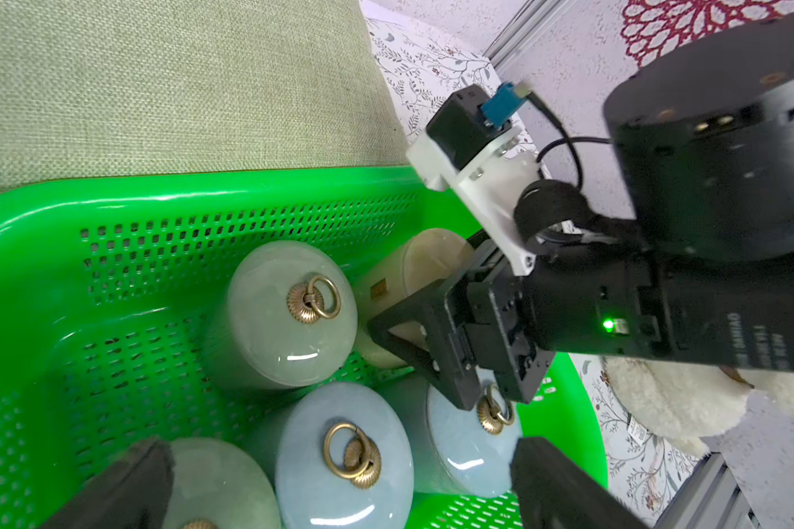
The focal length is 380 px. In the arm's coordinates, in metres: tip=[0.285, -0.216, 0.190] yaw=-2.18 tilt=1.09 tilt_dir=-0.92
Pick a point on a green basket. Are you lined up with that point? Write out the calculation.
Green basket: pixel (33, 327)
Where the gripper would land if it went straight down: (243, 470)
Offset right in the picture: about -0.103 m
Offset up in the picture: about 0.064 m
Picture right, in the arm's axes = (cos(yaw), sin(yaw)) = (cos(-2.18), sin(-2.18)) = (-0.572, -0.820)
Picture up, in the arm's axes = (-sin(yaw), cos(yaw)) = (0.820, -0.572)
Move = offset right * picture right + offset up * picture up = -0.103 * (-0.572, -0.820) + 0.064 * (0.820, -0.572) = (0.111, 0.048) m
Target = tip + move = (0.285, -0.216) + (0.111, 0.048) = (0.396, -0.168) m
Distance to move = sqrt(0.111^2 + 0.048^2) = 0.121 m
Lined up (within 0.02 m)? 0.121 >= 0.02, so no
